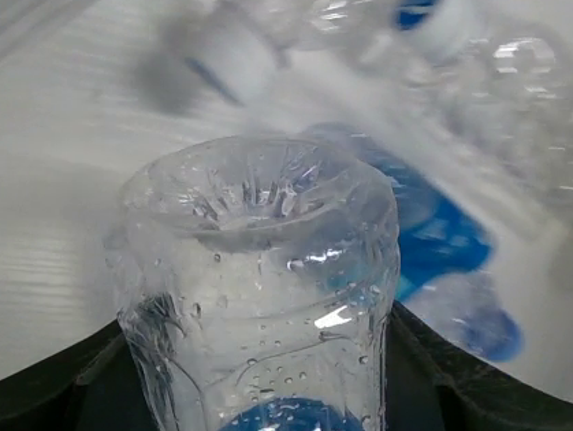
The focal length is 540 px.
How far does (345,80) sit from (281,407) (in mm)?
170

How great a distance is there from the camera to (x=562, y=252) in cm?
38.5

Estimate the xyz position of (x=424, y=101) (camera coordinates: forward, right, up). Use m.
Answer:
(0.278, 0.071, 0.058)

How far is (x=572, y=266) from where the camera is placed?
0.40m

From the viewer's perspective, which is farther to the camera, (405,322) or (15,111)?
(15,111)

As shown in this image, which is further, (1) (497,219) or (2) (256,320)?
(1) (497,219)

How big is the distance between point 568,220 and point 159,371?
344mm

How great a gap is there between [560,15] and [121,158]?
0.857 feet

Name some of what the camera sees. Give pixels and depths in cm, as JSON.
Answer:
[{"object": "blue-labelled bottle", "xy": [257, 324], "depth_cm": 12.3}]

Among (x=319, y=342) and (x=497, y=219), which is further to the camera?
(x=497, y=219)

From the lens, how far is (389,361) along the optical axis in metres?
0.12

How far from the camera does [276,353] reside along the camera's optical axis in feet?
0.41

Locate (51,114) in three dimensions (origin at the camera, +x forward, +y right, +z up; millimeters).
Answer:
(196, -85, 36)

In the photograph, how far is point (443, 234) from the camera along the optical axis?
23.2 cm

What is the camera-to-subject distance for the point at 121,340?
10.9 centimetres

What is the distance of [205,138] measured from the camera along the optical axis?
0.23 metres

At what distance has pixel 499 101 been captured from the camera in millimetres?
303
